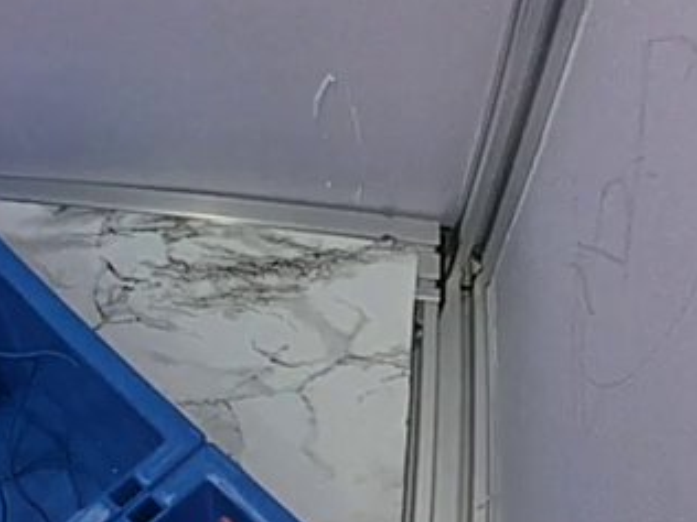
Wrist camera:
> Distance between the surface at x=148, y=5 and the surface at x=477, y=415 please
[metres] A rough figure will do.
Around 0.31m
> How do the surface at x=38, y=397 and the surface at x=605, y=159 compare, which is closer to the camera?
The surface at x=605, y=159
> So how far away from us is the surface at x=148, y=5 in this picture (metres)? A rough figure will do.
Around 0.40m
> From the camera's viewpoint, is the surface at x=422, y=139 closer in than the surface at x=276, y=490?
No
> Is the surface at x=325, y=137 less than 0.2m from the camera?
No
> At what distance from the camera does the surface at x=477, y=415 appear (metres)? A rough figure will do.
Around 0.47m
